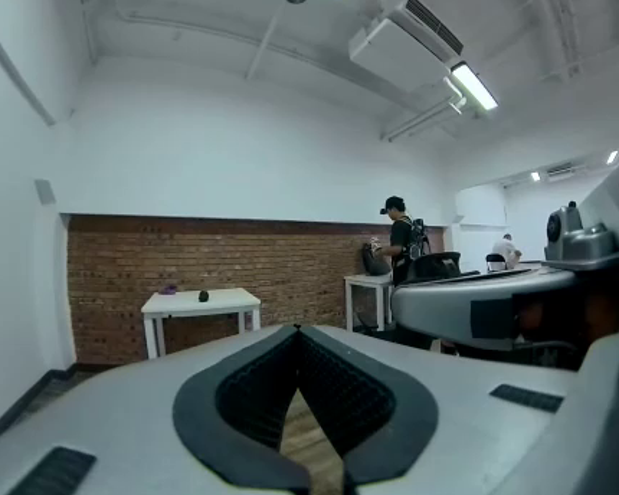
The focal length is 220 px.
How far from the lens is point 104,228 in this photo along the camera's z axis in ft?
4.768

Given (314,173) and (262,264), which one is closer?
(262,264)

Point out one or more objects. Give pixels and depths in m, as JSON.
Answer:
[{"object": "person", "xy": [400, 239], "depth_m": 2.119}, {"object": "white bench", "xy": [241, 300], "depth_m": 1.634}, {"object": "brick wall", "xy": [117, 274], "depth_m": 1.513}]

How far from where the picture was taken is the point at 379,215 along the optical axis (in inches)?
115.98

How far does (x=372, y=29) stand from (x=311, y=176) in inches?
62.42

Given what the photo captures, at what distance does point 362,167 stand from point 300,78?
141.8 centimetres

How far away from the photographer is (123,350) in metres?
1.507

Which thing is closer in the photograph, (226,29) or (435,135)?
(226,29)

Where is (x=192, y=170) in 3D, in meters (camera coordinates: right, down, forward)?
(-1.065, -0.685, 1.732)

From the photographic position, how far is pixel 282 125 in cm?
221.8

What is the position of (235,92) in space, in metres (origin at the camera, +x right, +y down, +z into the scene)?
(-0.796, -1.674, 1.929)

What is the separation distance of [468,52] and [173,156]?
141.74 inches

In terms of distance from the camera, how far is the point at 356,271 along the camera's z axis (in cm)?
286.8

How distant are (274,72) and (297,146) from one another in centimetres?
94.7

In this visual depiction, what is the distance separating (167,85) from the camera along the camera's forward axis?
155.2 cm

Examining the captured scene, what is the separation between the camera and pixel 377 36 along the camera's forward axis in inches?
50.39

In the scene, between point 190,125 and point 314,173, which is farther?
point 314,173

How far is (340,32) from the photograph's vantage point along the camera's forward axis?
1631 mm
